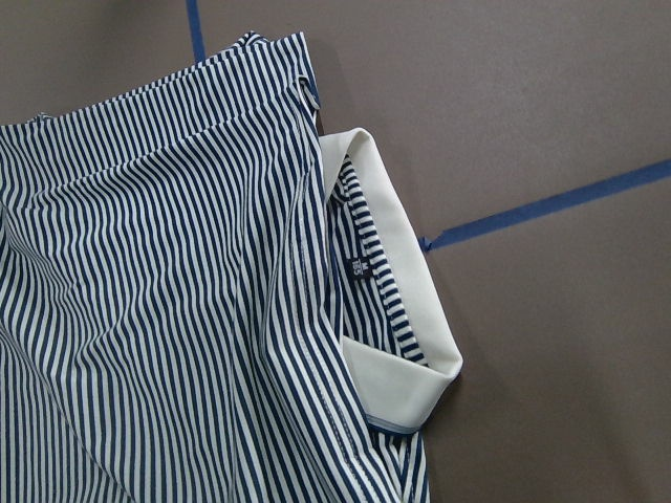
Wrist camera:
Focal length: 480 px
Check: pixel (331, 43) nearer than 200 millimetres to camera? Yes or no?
no
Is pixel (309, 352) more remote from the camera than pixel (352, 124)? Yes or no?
no
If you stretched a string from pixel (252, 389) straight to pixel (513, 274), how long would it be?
approx. 166 millimetres
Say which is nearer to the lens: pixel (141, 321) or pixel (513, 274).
pixel (513, 274)
